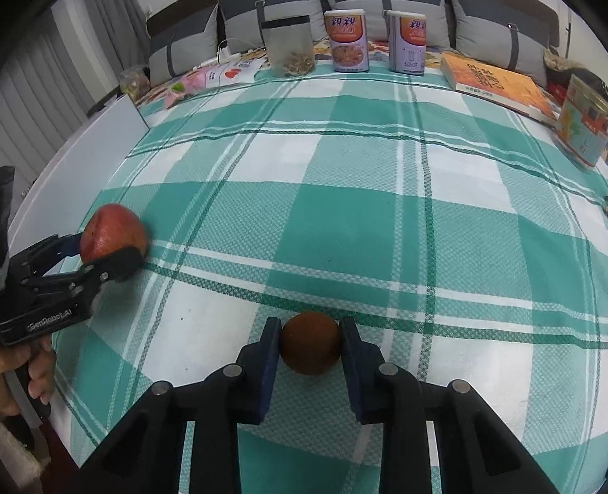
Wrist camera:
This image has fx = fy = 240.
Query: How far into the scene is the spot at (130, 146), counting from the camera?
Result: Around 13.3 inches.
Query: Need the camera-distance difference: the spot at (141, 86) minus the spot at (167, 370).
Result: Around 35.5 inches.
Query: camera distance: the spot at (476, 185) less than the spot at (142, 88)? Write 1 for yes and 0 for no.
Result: 1
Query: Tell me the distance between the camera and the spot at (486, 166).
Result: Around 6.8 inches.
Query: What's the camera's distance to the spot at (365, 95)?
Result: Around 10.5 inches.
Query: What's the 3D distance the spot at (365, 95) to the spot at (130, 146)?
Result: Around 16.0 inches.
